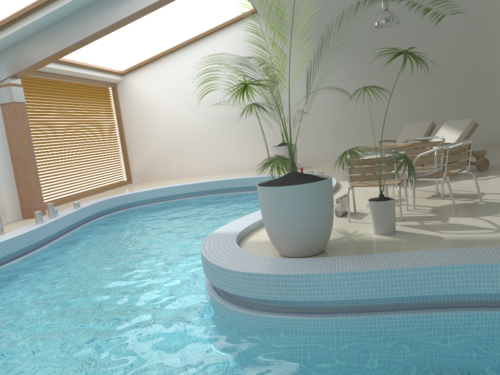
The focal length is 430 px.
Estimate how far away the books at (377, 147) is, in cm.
532.3
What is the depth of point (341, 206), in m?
5.12
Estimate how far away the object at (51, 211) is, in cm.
738.8
